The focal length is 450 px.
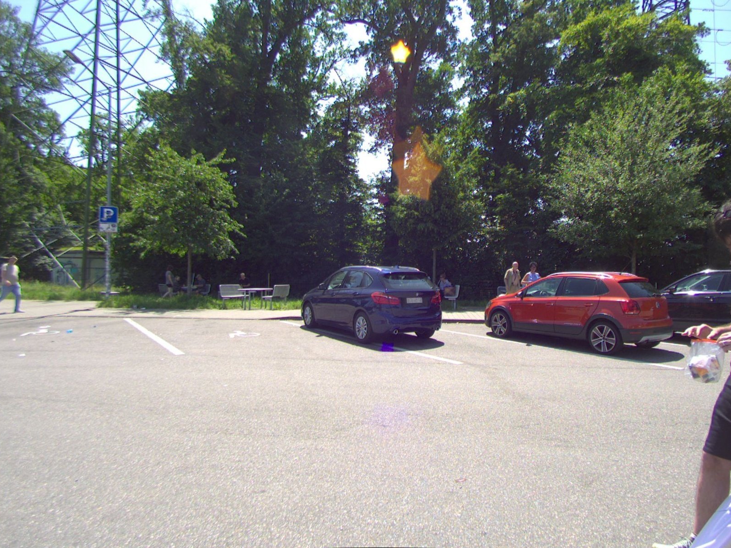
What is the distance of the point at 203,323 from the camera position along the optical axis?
12.4 metres

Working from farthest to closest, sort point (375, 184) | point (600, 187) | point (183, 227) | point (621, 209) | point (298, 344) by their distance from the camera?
1. point (375, 184)
2. point (183, 227)
3. point (600, 187)
4. point (621, 209)
5. point (298, 344)

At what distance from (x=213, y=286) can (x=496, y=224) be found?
18.1m

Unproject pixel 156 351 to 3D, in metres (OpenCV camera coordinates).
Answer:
(-3.64, 1.31, 8.10)

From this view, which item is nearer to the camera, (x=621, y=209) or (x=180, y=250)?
(x=621, y=209)

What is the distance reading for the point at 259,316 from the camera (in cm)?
1389

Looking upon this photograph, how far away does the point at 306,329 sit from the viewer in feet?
37.2

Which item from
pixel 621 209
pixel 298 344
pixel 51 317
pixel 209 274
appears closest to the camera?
pixel 298 344

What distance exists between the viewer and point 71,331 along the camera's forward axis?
35.6 ft

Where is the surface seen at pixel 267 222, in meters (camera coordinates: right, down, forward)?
(-5.46, -2.80, 25.71)

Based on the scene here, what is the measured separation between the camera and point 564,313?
8873 millimetres

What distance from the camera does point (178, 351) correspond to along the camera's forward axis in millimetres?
8176

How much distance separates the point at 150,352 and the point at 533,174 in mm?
21749

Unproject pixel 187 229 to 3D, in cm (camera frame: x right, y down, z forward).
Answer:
(-693, -169, 1794)

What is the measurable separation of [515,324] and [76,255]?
3923cm

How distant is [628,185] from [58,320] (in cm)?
1853

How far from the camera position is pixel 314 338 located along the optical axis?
32.3 ft

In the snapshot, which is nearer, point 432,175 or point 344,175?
point 432,175

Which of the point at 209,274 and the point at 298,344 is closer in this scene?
the point at 298,344

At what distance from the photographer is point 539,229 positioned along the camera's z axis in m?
24.1

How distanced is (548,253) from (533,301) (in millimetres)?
15281

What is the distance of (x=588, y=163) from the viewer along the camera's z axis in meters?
17.8

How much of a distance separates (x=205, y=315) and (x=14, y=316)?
556cm
